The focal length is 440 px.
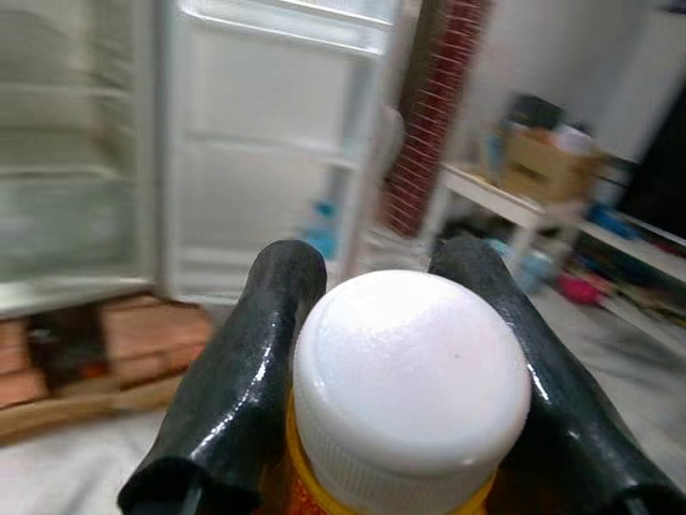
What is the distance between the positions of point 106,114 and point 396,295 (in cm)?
93.0

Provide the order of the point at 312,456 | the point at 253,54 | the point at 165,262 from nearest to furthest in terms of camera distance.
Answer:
the point at 312,456 < the point at 253,54 < the point at 165,262

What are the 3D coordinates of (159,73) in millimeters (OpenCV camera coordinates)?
(-341, -336, 809)

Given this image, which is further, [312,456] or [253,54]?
[253,54]

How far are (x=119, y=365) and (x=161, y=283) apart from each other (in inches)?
7.60

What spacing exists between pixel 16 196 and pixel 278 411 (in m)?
1.04

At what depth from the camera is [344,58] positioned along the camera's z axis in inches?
31.18

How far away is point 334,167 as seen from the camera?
0.90 meters

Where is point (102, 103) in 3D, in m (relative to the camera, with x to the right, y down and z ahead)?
(-0.450, -0.282, 0.815)

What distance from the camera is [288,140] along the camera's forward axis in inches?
33.61

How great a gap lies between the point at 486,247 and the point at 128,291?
1.05m

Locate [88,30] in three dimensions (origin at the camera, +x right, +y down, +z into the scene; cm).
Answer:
(-45.7, -40.2, 78.3)

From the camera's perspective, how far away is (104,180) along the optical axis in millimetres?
939

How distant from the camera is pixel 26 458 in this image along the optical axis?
0.86 metres

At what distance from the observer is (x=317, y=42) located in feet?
2.43

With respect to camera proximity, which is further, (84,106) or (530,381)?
(84,106)

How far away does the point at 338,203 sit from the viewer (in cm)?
94.9

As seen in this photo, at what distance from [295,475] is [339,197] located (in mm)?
893

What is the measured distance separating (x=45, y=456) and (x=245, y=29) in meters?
0.90

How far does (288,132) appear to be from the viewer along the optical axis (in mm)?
848

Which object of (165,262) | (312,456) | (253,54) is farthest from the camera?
(165,262)

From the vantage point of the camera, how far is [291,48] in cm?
75.0

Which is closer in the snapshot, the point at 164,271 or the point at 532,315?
the point at 532,315
